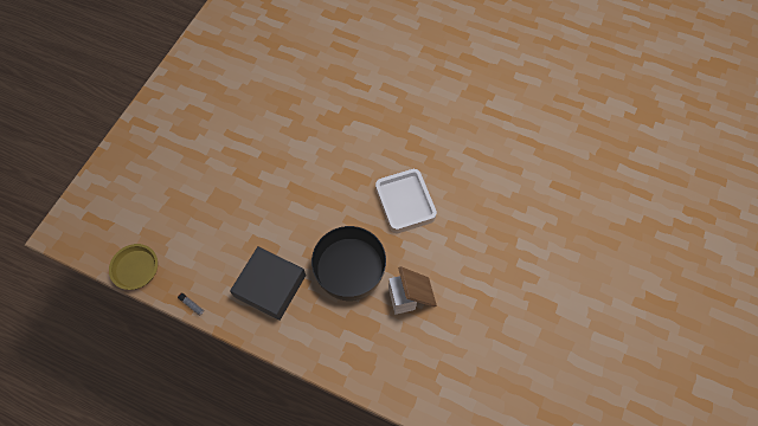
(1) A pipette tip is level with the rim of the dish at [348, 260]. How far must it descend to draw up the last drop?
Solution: around 3.7 cm
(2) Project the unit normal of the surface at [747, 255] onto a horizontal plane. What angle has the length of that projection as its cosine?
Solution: around 90 deg
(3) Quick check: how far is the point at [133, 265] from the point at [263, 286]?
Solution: around 21.2 cm
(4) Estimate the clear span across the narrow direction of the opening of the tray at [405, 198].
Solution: around 6.3 cm
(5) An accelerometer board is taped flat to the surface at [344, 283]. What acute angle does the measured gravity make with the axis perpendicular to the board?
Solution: around 0 deg
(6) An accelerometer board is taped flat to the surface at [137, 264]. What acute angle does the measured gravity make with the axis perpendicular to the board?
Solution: around 0 deg
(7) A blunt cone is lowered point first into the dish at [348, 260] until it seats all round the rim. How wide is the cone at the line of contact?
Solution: around 10.6 cm
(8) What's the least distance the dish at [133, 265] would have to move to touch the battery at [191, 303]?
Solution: around 4.9 cm
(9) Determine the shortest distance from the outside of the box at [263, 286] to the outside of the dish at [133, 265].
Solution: around 12.3 cm
